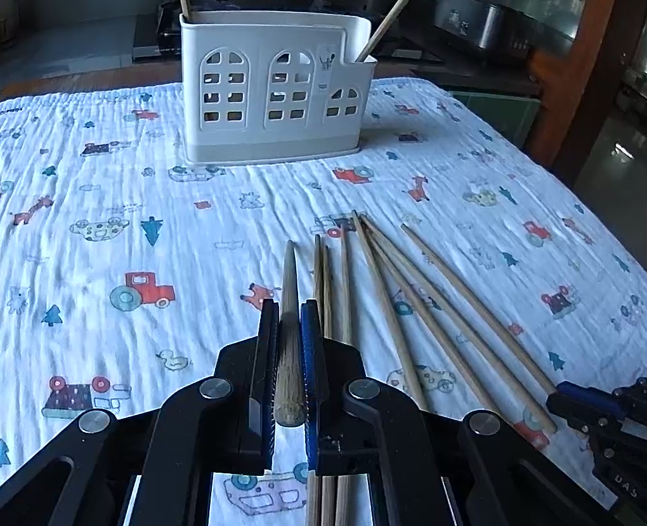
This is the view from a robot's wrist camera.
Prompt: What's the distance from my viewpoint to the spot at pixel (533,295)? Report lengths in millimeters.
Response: 310 millimetres

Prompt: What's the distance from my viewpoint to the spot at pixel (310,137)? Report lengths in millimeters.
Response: 385 millimetres

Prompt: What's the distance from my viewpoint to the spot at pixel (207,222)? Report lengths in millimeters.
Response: 307 millimetres

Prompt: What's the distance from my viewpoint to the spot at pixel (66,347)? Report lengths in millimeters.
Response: 205 millimetres

